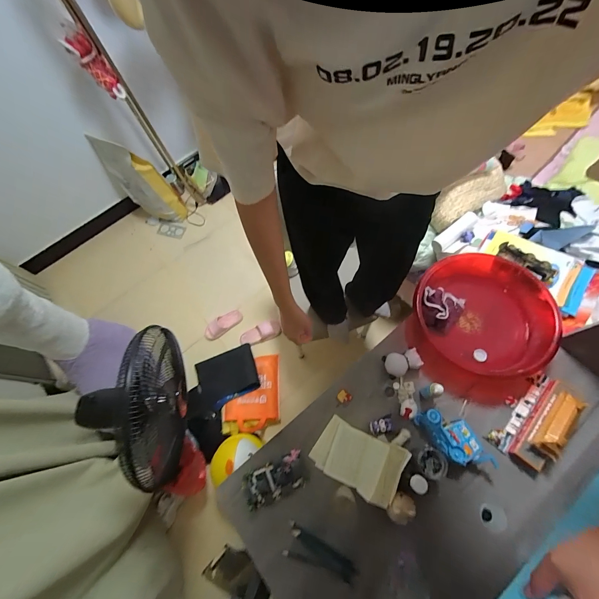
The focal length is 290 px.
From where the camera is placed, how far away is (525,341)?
77.5 centimetres

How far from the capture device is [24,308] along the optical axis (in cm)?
102.3

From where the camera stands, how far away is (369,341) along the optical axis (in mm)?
1581

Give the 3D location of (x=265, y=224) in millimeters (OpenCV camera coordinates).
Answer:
(-55, -120, 458)

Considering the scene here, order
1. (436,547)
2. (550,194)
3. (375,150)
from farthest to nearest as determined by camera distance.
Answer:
(550,194)
(436,547)
(375,150)

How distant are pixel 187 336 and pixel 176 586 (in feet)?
3.550

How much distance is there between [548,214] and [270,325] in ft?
4.444

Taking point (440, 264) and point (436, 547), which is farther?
point (440, 264)

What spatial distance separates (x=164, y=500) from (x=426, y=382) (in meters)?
1.279

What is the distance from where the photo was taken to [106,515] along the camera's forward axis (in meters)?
1.041

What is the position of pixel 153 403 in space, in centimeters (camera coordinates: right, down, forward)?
(-37.2, 26.5, 73.2)

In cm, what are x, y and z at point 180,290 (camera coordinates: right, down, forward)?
(-76.9, -6.1, 184.8)

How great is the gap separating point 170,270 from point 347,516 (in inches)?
68.22

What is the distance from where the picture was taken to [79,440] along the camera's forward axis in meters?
1.222

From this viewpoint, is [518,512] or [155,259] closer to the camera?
[518,512]

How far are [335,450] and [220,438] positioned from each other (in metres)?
0.913

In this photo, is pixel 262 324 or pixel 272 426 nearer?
pixel 272 426

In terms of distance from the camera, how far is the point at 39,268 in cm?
192.0

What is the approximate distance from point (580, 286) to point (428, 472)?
29.53 inches

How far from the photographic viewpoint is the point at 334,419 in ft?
2.554

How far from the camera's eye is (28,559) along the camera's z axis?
0.794m

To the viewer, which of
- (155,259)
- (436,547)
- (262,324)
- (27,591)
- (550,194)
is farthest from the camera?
(155,259)

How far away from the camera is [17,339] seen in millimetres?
1017
